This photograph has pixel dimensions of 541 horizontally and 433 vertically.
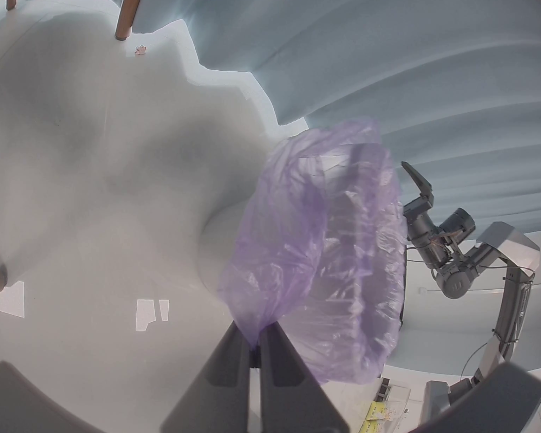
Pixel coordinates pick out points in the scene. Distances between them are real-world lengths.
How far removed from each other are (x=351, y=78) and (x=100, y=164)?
0.439 meters

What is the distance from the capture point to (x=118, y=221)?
7.51 inches

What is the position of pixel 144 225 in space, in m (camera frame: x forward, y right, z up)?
(0.216, -0.174, -0.011)

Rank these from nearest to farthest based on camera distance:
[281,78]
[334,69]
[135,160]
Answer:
[135,160], [334,69], [281,78]

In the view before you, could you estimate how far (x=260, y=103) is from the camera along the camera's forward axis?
422 millimetres

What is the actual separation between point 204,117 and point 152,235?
23.3 cm

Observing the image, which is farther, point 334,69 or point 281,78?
point 281,78

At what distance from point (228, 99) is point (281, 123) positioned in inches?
5.41

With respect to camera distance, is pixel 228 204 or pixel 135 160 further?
pixel 228 204

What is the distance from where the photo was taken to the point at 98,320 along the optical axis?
0.147m

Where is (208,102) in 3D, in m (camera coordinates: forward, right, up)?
(0.312, -0.119, 0.228)

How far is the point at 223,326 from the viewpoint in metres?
0.280

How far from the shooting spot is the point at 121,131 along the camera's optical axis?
7.77 inches

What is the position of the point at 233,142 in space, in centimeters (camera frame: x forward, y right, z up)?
(34.7, -7.3, 14.9)

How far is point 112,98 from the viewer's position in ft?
0.607

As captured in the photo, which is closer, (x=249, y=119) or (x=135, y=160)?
(x=135, y=160)

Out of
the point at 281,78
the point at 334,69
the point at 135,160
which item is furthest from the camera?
the point at 281,78

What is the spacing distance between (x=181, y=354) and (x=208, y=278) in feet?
0.428

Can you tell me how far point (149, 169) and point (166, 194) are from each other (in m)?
0.046

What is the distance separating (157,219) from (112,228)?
0.064 meters

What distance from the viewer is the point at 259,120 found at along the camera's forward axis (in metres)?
0.414

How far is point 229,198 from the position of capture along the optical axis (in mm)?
326

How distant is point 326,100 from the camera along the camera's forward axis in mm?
342
